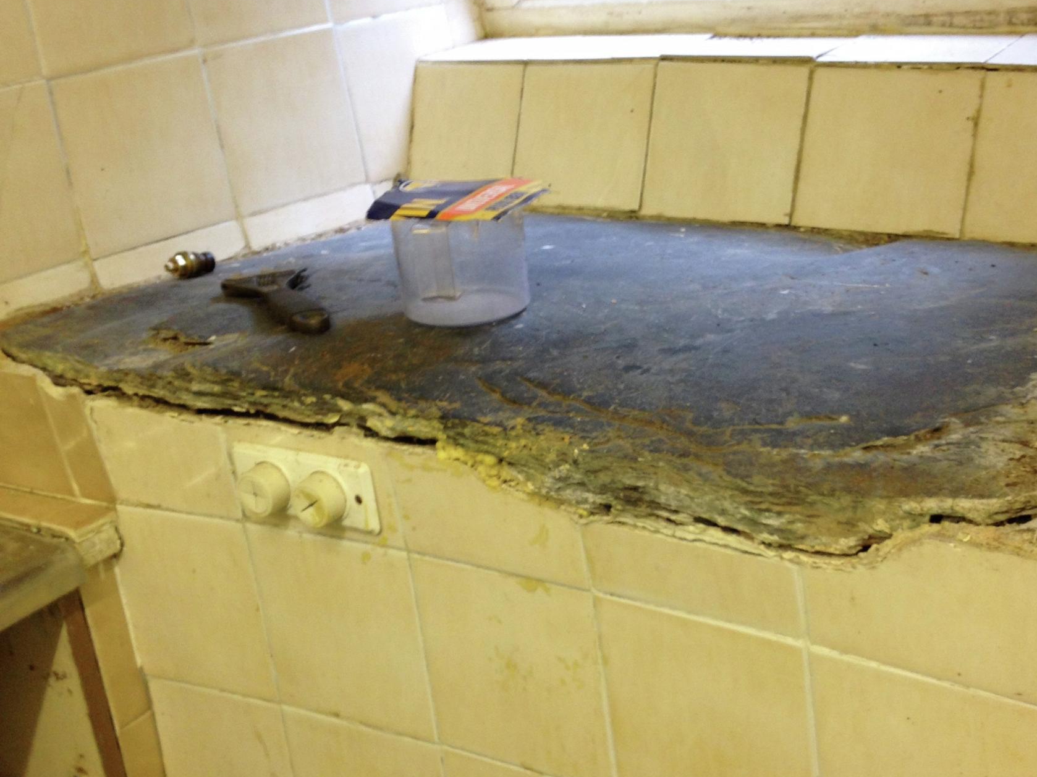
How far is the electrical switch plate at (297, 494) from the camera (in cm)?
118.1
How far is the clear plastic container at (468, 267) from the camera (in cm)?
133.1
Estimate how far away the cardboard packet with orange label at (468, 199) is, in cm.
124.3
